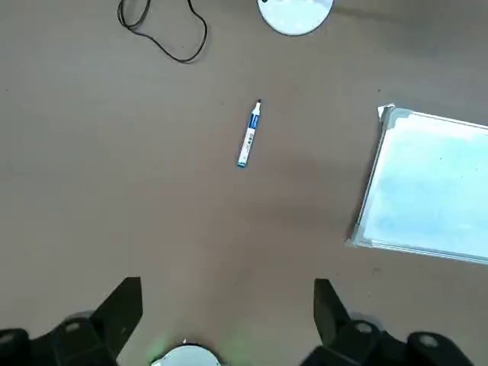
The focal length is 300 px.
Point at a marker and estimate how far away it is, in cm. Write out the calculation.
Position in the image: (248, 136)
Opposite edges: (240, 167), (259, 100)
Size in the image = √((259 − 240)² + (167 − 100)²) = 70 px
True size ≈ 13.5 cm
Depth = focal length × true size / size in the image = 300 × 13.5 / 70 = 57.9 cm
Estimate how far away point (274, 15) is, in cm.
53.8
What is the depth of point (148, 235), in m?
0.630
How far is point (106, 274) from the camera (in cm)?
64.7
